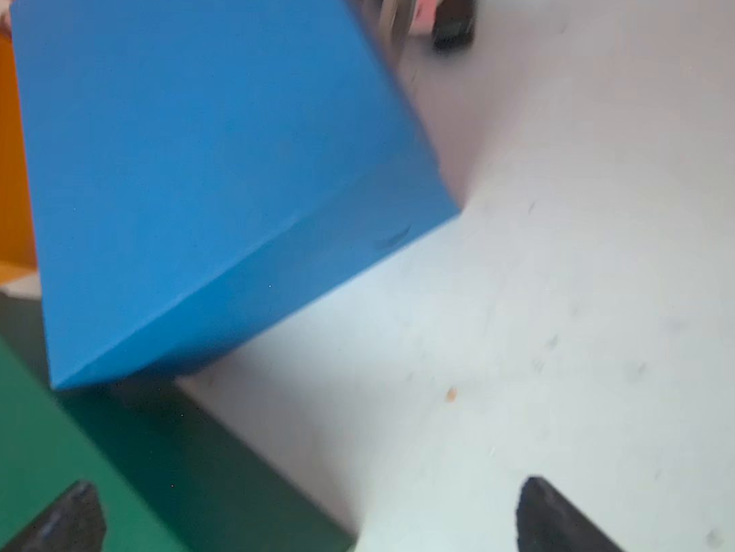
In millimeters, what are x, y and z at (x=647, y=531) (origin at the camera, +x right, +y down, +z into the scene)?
(134, 115, 248)

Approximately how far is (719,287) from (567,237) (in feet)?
0.237

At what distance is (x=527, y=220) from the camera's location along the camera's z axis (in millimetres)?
293

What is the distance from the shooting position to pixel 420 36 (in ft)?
1.048

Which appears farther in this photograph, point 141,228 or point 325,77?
point 141,228

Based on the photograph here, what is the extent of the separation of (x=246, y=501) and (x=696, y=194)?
0.297 m

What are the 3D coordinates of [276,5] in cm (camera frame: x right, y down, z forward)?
(-5.3, -14.4, 24.7)

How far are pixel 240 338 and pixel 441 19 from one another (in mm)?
251

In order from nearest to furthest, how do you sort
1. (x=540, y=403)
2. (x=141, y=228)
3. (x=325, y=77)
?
1. (x=325, y=77)
2. (x=141, y=228)
3. (x=540, y=403)

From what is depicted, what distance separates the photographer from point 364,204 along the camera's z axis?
0.236m

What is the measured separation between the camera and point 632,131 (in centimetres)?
28.2

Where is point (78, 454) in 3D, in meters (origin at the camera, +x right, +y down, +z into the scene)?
(-0.160, 0.091, 0.239)

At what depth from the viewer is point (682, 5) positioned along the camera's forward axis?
28.4 centimetres

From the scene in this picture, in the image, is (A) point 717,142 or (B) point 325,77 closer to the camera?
(B) point 325,77

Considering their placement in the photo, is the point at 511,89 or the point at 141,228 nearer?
the point at 141,228

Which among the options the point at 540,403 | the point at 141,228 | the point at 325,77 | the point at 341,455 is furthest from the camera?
the point at 341,455

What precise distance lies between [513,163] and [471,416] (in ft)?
0.490

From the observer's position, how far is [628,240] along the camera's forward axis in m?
0.273

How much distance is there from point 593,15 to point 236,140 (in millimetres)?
241

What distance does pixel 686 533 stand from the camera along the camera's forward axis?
0.799ft

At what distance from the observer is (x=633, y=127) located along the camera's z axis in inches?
11.10

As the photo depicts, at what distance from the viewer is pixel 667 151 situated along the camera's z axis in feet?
0.898

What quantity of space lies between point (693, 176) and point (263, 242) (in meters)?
0.235
